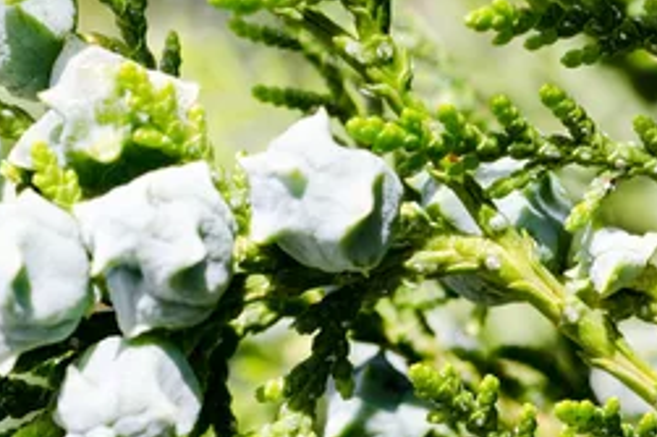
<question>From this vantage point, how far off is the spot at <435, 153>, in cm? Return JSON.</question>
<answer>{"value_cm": 19.8}</answer>
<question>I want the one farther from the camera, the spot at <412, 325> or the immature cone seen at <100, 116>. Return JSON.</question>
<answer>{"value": "spot at <412, 325>"}</answer>
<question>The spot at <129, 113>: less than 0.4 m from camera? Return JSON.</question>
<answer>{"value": true}</answer>
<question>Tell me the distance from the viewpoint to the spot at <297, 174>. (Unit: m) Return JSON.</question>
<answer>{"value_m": 0.184}</answer>
